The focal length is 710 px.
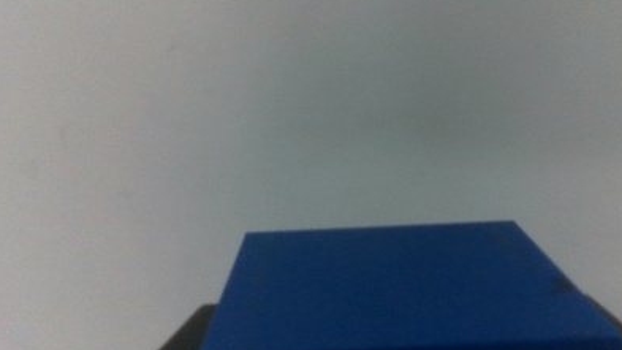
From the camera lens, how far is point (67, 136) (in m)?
0.21

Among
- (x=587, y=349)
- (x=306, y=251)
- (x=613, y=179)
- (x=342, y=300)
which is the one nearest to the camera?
(x=587, y=349)

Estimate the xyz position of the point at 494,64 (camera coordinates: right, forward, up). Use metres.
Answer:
(0.052, 0.199, 0.032)

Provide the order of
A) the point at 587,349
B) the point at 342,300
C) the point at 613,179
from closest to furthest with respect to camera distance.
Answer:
the point at 587,349, the point at 342,300, the point at 613,179

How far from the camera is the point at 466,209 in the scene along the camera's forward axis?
0.21m

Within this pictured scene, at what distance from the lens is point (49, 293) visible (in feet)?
0.72

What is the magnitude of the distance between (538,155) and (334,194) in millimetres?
61

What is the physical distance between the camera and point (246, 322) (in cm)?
10.6

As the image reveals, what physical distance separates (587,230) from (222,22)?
121 mm

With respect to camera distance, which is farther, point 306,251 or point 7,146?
point 7,146

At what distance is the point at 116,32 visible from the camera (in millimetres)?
203

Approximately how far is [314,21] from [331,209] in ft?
0.18

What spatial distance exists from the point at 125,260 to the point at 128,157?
31 mm

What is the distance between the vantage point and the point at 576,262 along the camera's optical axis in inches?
8.20

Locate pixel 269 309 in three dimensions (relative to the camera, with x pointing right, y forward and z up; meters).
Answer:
(-0.006, 0.112, -0.021)

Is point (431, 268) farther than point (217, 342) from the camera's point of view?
Yes

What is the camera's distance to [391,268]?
13.1 centimetres

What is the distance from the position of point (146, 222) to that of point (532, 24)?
0.12 meters

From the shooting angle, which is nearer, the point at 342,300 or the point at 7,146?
the point at 342,300

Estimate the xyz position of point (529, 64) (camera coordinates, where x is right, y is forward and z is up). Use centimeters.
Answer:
(6.2, 19.9, 3.2)

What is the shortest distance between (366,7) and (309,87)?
0.090 ft

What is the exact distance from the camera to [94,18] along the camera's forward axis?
0.666 ft

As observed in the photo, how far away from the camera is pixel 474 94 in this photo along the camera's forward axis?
0.661 feet
